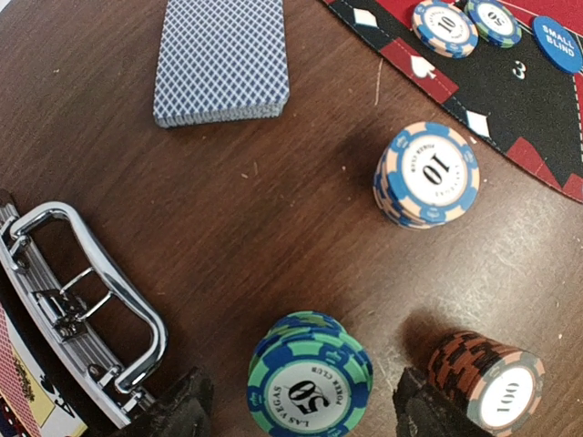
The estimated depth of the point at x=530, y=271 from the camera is 13 centimeters.
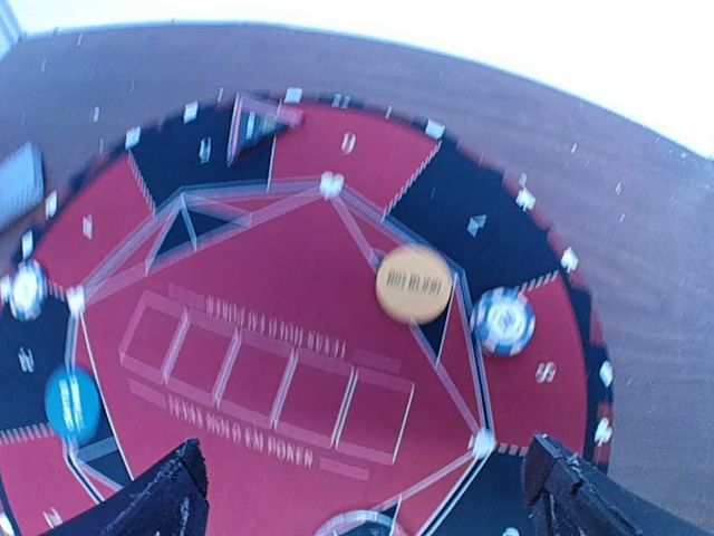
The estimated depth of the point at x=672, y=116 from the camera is 35 centimeters.
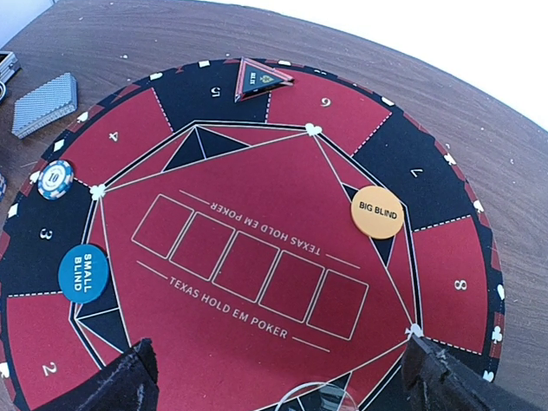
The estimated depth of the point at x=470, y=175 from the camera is 27 centimeters.
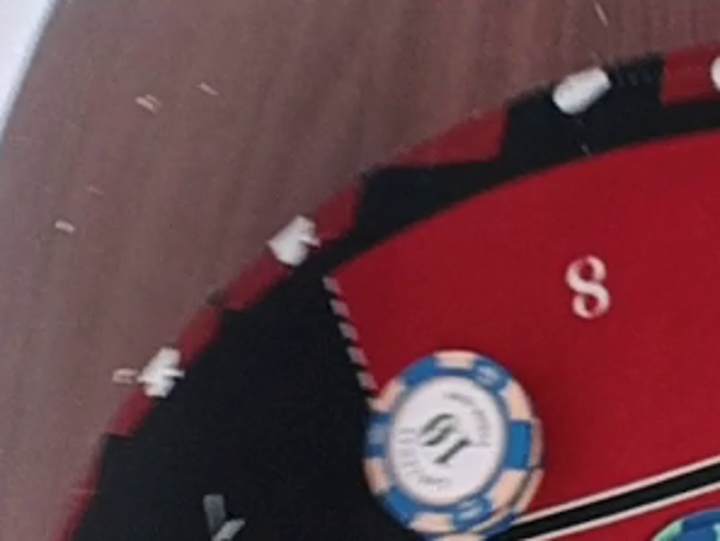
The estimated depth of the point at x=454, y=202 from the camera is 21 centimeters.
